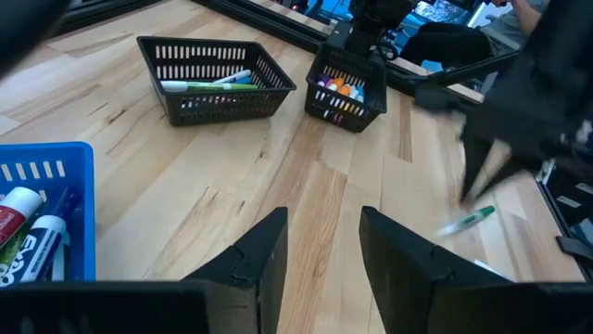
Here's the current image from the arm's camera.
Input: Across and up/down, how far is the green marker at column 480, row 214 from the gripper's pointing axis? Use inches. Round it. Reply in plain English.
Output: To center the green marker at column 480, row 214 on the tool axis, the gripper moves 9 inches to the right and 5 inches down.
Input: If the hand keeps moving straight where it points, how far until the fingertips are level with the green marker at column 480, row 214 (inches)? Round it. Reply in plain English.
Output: The forward distance from the fingertips along the gripper's axis to the green marker at column 480, row 214 is 10 inches.
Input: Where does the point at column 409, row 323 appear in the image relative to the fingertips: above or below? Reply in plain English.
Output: In the image, the point at column 409, row 323 is below the fingertips.
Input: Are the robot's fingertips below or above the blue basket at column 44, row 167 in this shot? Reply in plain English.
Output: In the shot, the robot's fingertips are below the blue basket at column 44, row 167.
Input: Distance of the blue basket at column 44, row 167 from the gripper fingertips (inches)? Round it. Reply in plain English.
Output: The distance from the fingertips to the blue basket is 8 inches.
